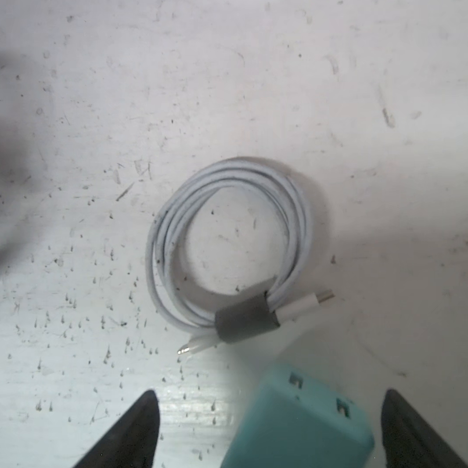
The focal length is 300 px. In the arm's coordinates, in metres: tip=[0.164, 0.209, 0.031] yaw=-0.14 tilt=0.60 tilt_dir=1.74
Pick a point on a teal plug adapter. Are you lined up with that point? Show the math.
Teal plug adapter: pixel (294, 442)
Going straight down, the gripper lands at: (272, 405)
Gap right in the image ≈ 0.007 m
Gap up in the image ≈ -0.009 m
Image right, in the arm's axes = (cos(yaw), sin(yaw)) = (cos(-0.14), sin(-0.14)) = (0.990, -0.140)
Image up, in the arm's axes = (-sin(yaw), cos(yaw)) = (0.140, 0.990)
Move = gap right × image right + gap up × image up = 0.007 × (0.990, -0.140) + (-0.009) × (0.140, 0.990) = (0.006, -0.010) m
Target = tip + move = (0.164, 0.209) + (0.006, -0.010) = (0.170, 0.199) m
Length of the move = √(0.006² + (-0.010)²) = 0.012 m
Lined up (within 0.02 m)? 0.012 < 0.02, so yes
